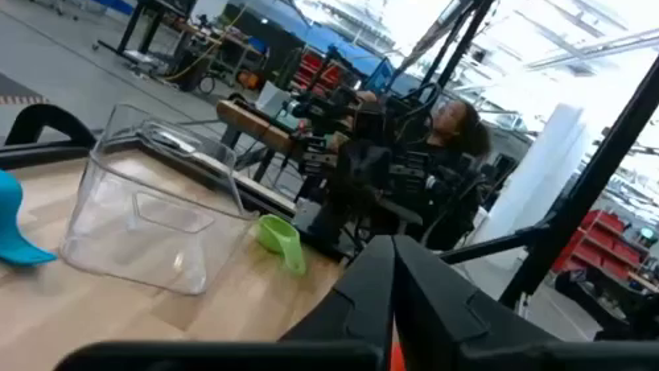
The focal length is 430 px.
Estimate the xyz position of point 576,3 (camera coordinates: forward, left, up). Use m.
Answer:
(3.662, -2.219, 1.638)

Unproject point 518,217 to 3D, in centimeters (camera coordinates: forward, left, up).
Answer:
(449.9, -204.5, -34.2)

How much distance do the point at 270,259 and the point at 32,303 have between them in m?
0.329

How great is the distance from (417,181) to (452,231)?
1.546 metres

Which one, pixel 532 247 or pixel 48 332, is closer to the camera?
pixel 48 332

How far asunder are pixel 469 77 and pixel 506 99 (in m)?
0.505

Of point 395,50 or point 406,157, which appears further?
point 395,50

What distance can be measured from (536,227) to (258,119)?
1.338 metres

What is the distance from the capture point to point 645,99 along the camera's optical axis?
2.227 ft

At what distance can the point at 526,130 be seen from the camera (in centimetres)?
481.6

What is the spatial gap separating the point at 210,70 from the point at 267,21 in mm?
949

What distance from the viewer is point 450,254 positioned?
75.9 cm

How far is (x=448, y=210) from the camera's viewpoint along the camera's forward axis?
1.983 m

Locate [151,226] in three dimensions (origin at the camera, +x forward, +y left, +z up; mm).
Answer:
(416, 168, -39)

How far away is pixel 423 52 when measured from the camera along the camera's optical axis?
15.330 feet

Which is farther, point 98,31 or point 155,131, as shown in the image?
point 98,31

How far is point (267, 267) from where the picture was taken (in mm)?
619

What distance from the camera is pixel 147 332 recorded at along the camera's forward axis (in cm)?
38.6

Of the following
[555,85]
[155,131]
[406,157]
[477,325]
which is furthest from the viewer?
[555,85]

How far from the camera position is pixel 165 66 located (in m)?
5.518

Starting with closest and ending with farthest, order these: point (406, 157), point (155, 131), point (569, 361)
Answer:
1. point (569, 361)
2. point (406, 157)
3. point (155, 131)

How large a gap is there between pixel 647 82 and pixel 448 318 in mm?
827

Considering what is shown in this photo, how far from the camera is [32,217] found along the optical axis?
45.5 centimetres
